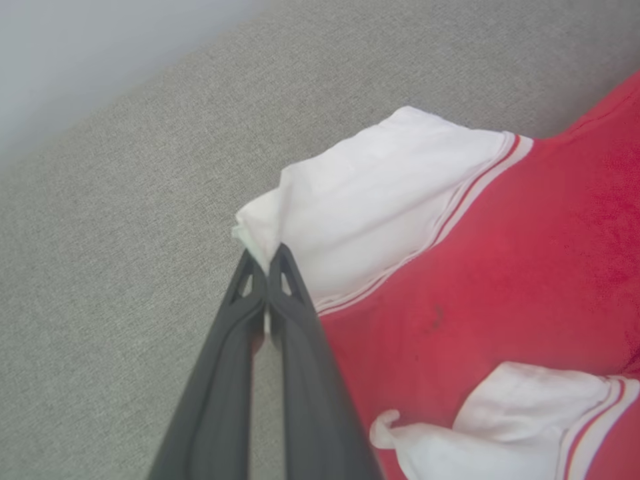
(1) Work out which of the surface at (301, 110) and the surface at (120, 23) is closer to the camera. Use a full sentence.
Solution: Of the surface at (301, 110) and the surface at (120, 23), the lower depth value goes to the surface at (301, 110).
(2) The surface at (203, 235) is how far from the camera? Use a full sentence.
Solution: The surface at (203, 235) sits 224 millimetres from the camera.
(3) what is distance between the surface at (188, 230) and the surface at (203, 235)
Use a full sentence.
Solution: The vector from the surface at (188, 230) to the surface at (203, 235) has a length of 13 millimetres.
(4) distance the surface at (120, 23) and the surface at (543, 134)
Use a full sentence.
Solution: The estimated distance from the surface at (543, 134) to the surface at (120, 23) is 457 millimetres.
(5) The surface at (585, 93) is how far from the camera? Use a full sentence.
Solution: The surface at (585, 93) has a depth from the camera of 264 millimetres.
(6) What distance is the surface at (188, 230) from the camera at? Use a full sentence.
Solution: The surface at (188, 230) has a depth from the camera of 225 millimetres.
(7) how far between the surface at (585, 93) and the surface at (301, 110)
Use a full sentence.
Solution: The distance separating the surface at (585, 93) and the surface at (301, 110) is roughly 221 millimetres.
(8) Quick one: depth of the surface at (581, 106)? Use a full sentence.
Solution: The camera is separated from the surface at (581, 106) by 260 millimetres.
